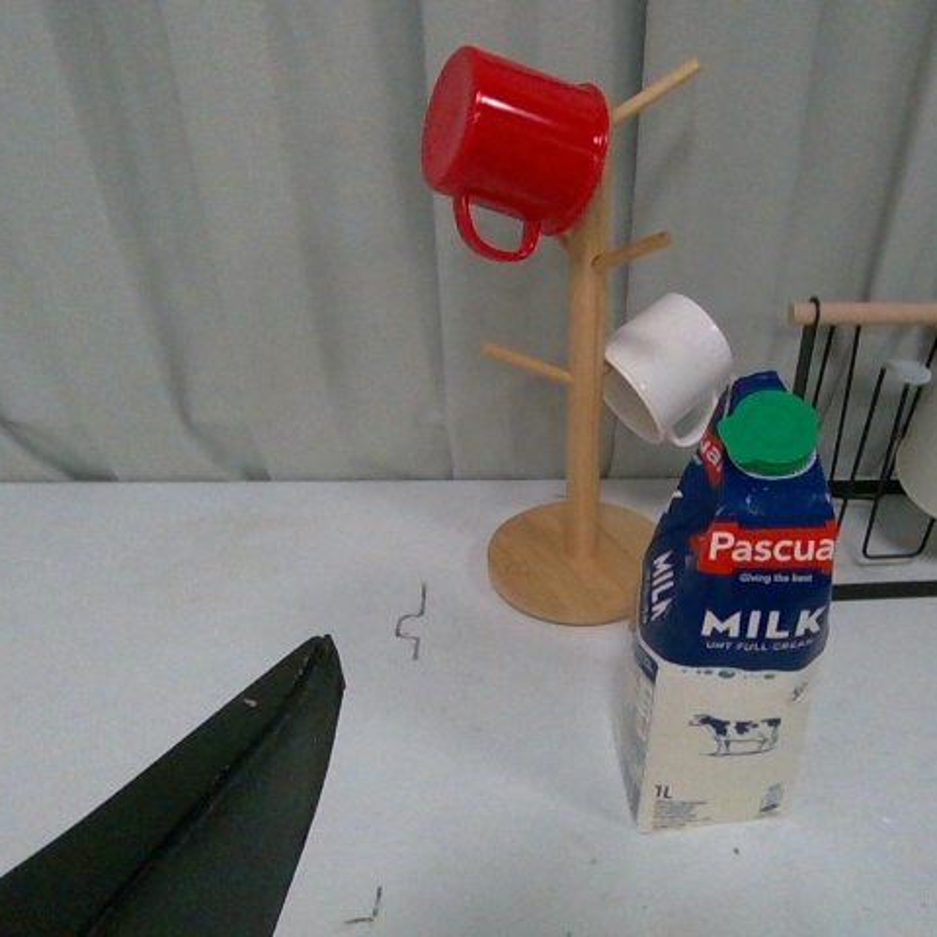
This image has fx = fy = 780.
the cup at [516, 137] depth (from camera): 34 centimetres
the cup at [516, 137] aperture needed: 9 centimetres
